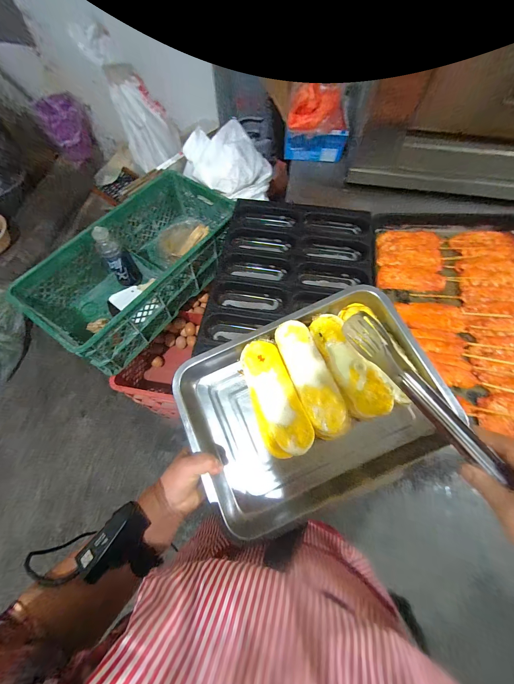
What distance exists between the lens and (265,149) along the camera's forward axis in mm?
1148

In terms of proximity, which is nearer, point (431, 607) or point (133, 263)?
point (133, 263)

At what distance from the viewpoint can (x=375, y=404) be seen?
351mm

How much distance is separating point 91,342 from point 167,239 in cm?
44.9

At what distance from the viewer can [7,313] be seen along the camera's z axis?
4.487 ft

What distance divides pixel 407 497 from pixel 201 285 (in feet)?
4.042

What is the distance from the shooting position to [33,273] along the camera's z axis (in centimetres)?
76.6

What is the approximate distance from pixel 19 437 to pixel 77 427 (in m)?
0.279

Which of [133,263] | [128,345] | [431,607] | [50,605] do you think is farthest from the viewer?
[431,607]

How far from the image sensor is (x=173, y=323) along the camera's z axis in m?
1.011

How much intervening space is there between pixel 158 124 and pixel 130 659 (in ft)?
6.572

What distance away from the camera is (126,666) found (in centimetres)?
15.4

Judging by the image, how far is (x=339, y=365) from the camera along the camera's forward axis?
37.6cm

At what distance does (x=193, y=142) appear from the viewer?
0.944 meters

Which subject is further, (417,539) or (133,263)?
(417,539)

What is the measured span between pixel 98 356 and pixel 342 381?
0.642 m

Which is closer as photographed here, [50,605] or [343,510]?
[50,605]

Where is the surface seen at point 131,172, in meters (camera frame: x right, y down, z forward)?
(-0.740, -1.003, 1.587)

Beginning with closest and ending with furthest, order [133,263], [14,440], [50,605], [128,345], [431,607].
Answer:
1. [50,605]
2. [128,345]
3. [133,263]
4. [431,607]
5. [14,440]

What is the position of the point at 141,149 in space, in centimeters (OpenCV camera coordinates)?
(-64.8, -107.9, 150.5)

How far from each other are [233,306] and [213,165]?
0.597 meters

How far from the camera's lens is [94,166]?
197.1 centimetres

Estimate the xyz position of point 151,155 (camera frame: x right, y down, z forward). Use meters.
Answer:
(-0.595, -1.055, 1.513)
